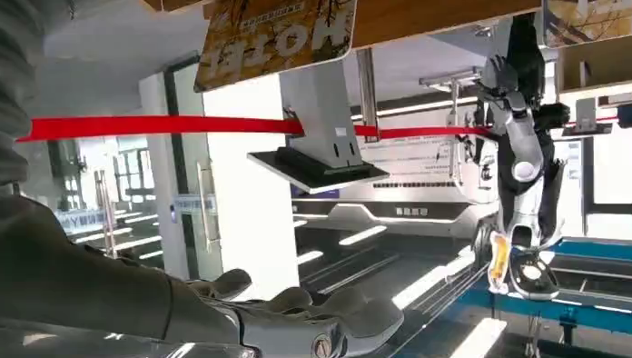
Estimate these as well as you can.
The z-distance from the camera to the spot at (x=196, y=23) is 265 centimeters.
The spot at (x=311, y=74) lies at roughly 135 centimeters from the camera.
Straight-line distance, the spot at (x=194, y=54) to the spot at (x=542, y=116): 259 centimeters.
